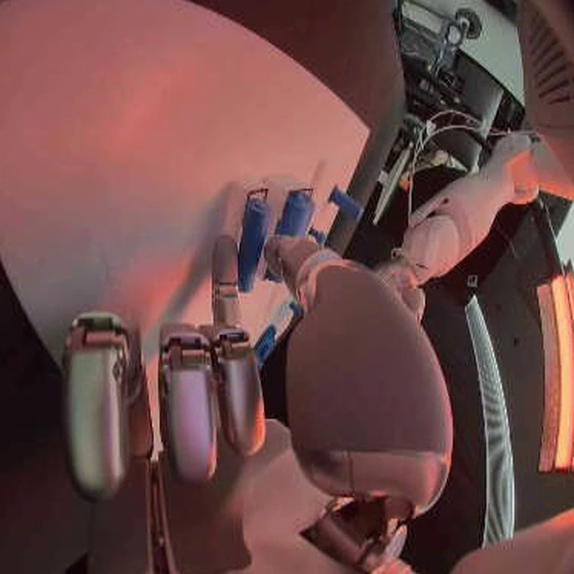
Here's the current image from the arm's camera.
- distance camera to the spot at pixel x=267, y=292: 10 inches
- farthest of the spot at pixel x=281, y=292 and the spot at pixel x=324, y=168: the spot at pixel x=281, y=292
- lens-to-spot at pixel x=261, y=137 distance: 5 inches
